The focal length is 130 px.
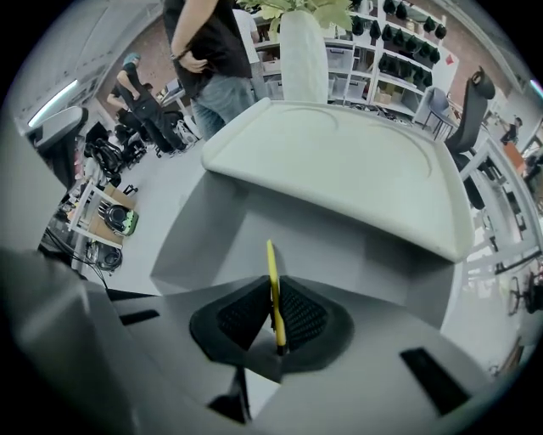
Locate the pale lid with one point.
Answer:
(339,161)

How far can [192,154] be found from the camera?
152.3 centimetres

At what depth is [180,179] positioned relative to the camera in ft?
4.404

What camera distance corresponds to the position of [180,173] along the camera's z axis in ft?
4.569

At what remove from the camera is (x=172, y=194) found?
127.6cm

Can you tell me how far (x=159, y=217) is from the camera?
1.177 metres

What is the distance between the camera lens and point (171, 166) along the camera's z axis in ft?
5.001

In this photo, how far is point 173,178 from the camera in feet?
4.544

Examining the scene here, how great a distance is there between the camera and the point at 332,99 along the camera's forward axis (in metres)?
1.420

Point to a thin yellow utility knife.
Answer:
(272, 285)
